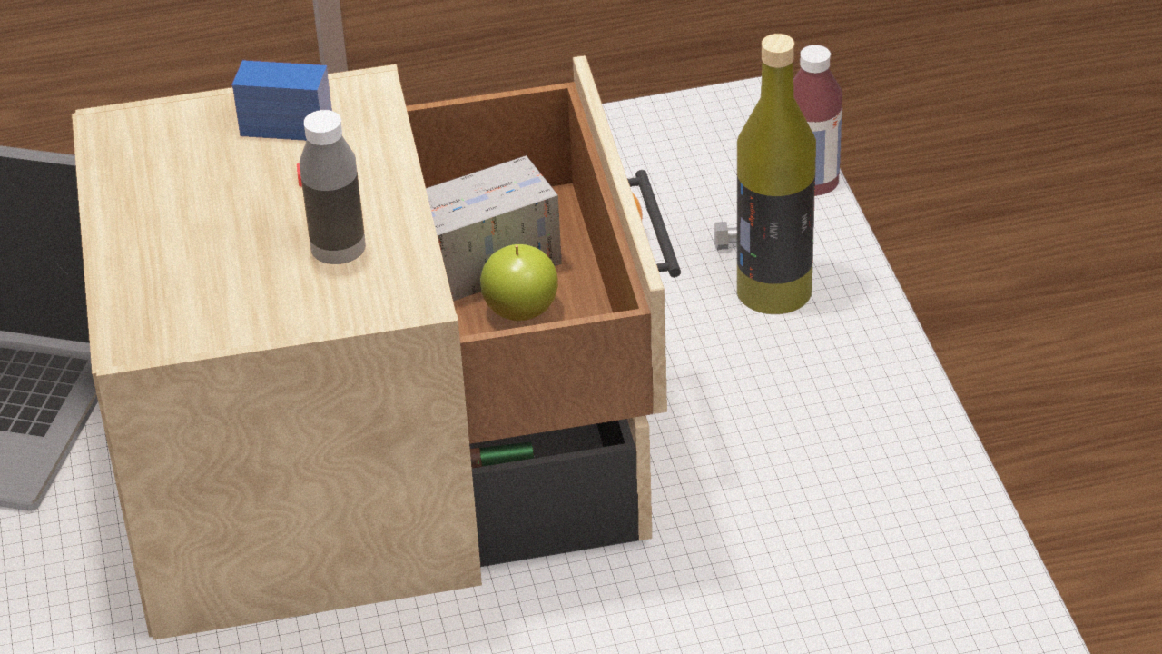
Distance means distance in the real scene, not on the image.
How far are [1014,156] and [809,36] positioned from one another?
0.466 metres

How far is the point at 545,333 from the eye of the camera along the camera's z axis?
218.1 cm

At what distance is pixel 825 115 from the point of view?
2.677 m

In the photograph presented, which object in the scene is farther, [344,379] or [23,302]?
[23,302]

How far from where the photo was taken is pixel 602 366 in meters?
2.217

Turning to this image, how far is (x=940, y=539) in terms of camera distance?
7.751 feet

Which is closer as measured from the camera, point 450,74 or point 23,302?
point 23,302

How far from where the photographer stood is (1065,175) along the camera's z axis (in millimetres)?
4163

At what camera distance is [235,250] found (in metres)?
2.213

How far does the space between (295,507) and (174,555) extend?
0.371 ft

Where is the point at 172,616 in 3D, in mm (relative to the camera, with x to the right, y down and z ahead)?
(-358, 253, 2291)

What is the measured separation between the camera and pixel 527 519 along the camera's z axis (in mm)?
2318

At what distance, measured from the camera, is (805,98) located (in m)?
2.669

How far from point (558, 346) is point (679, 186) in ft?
1.990

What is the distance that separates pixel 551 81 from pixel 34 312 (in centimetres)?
193.0

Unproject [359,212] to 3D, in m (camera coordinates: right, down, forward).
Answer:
(-0.184, -0.096, 2.179)

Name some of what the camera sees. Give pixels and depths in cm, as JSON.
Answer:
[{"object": "box", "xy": [493, 219], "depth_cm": 234.5}, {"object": "bottle", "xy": [775, 192], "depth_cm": 250.1}]

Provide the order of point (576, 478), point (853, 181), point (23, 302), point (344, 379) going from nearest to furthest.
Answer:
1. point (344, 379)
2. point (576, 478)
3. point (23, 302)
4. point (853, 181)
